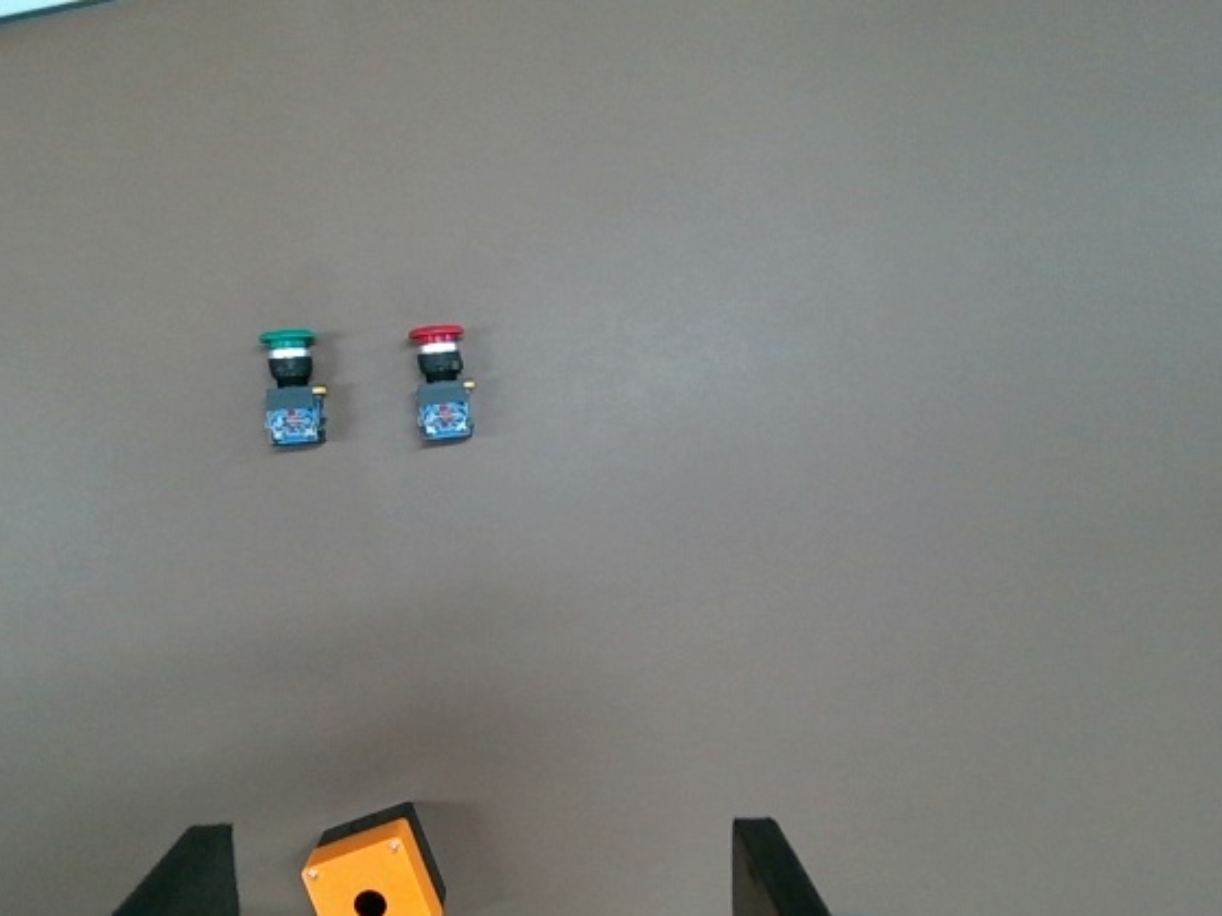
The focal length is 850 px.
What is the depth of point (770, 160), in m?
0.594
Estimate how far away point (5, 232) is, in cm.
58.8
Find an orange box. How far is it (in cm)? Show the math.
Pixel: (372, 879)
Edge pixels: (315, 910), (436, 865)
Size in pixels = sqrt((436 - 315)^2 + (910 - 865)^2) = 129 px
Actual size: about 8.7 cm
Depth = focal length * actual size / size in pixels = 850 * 8.7 / 129 = 57.3 cm
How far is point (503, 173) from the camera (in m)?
0.592
